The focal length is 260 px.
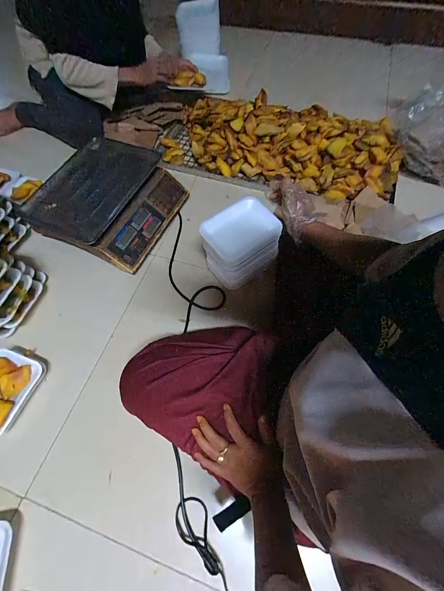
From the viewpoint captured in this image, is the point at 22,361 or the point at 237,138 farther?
the point at 237,138

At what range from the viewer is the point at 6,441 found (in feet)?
1.730

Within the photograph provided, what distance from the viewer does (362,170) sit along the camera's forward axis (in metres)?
0.757

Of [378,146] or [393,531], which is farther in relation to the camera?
[378,146]

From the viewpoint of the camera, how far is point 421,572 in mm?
94

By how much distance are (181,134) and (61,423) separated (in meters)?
0.983

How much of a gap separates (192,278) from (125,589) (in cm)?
59.8

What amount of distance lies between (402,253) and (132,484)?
65.0 centimetres

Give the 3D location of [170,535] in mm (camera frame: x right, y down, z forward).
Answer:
(-91, 426, 455)

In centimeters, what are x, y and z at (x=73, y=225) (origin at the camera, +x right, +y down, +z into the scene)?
(-38.5, -18.2, 66.3)

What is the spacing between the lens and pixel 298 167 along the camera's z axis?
799 mm

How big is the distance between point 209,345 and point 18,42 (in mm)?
1316

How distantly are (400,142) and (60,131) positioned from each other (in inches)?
52.50

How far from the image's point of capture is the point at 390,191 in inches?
29.16

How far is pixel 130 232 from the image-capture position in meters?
0.673

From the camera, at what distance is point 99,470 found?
510 millimetres

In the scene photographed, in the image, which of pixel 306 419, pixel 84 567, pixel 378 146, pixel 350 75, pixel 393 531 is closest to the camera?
pixel 393 531

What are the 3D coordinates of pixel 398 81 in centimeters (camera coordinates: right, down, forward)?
(66.4, -80.4, 96.1)

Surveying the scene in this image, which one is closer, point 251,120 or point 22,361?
point 22,361

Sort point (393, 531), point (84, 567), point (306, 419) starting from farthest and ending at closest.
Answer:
point (84, 567), point (306, 419), point (393, 531)

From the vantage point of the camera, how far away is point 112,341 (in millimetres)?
616

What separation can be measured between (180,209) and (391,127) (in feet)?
2.334

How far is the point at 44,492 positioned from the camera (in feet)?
1.606
